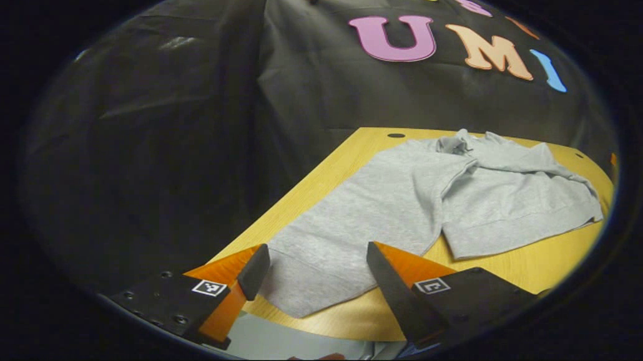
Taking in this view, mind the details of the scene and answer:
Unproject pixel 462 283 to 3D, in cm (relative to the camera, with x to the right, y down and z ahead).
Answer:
(6.7, 5.6, 6.5)

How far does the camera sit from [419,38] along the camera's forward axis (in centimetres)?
46.2

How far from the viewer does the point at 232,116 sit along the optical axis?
504mm

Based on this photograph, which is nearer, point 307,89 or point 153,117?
point 153,117

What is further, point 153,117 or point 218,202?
point 218,202

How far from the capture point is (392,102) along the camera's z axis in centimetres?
64.0

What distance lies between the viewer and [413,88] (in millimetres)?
584

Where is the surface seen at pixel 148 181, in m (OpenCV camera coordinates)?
(-0.384, 0.006, 0.320)

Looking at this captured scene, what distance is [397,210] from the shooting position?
0.231 metres

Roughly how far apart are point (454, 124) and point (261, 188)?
2.697 ft

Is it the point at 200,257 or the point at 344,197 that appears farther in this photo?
the point at 200,257

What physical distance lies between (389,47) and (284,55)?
15.68 inches

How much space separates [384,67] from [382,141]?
1.116 feet

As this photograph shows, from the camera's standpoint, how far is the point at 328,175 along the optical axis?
347 millimetres

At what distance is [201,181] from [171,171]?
0.099 m

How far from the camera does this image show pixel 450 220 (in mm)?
179

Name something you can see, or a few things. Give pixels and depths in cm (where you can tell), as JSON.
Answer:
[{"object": "grey sweatshirt", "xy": [394, 207], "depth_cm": 23.6}, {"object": "wooden table", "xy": [500, 267]}]

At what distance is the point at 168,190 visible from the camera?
0.375 metres
